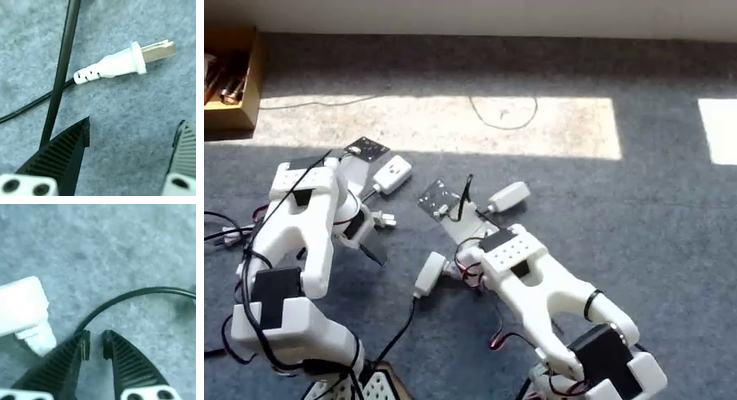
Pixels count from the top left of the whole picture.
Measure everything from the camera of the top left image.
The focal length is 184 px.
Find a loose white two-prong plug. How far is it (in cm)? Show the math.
Location: (125, 63)
Edge pixels: (88, 65), (175, 51)
Apparent size = √((175 - 88)² + (65 - 51)²) = 88 px
Physical size ≈ 4.4 cm
Distance from the camera = focal length × physical size / apparent size = 184 × 4.4 / 88 = 9.2 cm
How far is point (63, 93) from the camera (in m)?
0.119
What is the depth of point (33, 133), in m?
0.133
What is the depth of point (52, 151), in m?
0.095
